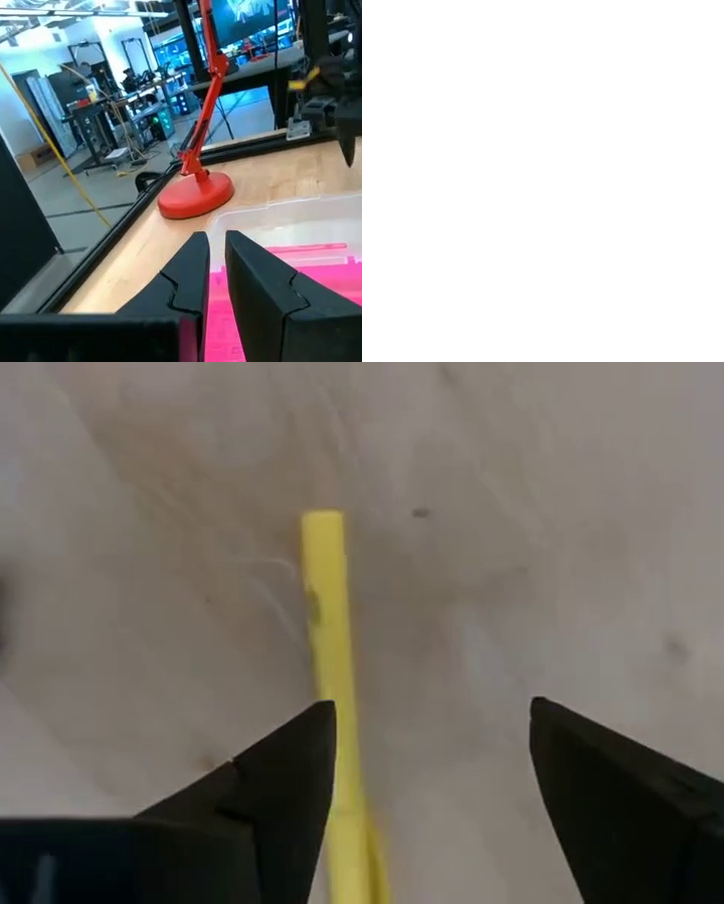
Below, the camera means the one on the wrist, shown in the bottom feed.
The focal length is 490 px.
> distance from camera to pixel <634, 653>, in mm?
The depth is 139 mm.
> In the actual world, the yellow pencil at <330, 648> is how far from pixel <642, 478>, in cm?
Just about 8.8 cm.
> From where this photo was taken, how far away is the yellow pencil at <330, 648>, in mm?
Roughly 119 mm.
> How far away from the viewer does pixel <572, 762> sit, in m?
0.084 m from the camera.
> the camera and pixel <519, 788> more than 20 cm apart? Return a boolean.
False
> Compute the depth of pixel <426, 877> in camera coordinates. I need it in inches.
Somewhere near 6.2 in.
